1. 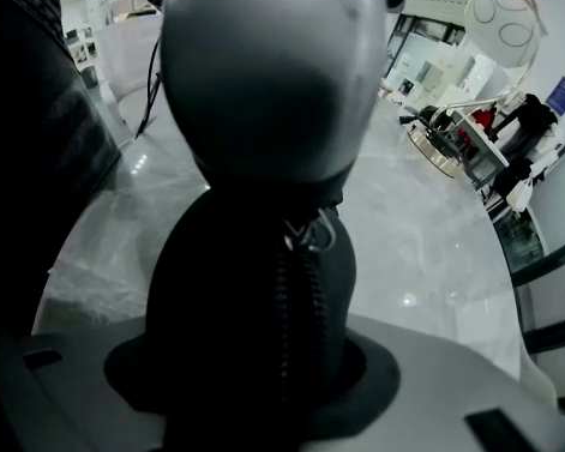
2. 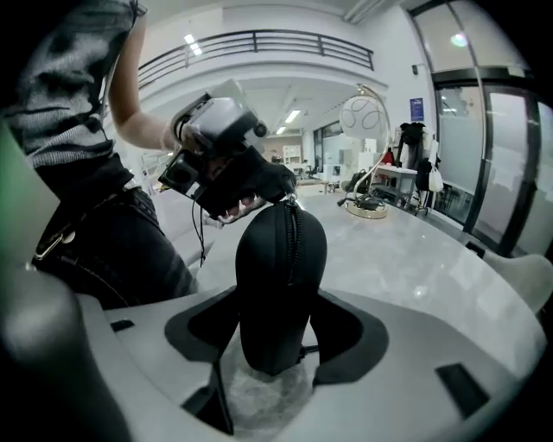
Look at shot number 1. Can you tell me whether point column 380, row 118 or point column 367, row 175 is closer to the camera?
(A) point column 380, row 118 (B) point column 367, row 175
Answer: (B) point column 367, row 175
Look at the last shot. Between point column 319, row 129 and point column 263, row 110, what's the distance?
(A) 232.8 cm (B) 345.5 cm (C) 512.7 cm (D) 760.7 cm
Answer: (A) 232.8 cm
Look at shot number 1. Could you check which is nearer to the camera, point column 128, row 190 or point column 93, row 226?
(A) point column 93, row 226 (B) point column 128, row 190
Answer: (A) point column 93, row 226
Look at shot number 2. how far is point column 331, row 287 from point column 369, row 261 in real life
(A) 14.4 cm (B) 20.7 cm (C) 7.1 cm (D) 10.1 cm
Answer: (D) 10.1 cm
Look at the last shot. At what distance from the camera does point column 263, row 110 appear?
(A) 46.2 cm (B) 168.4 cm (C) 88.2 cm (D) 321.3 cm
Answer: (D) 321.3 cm
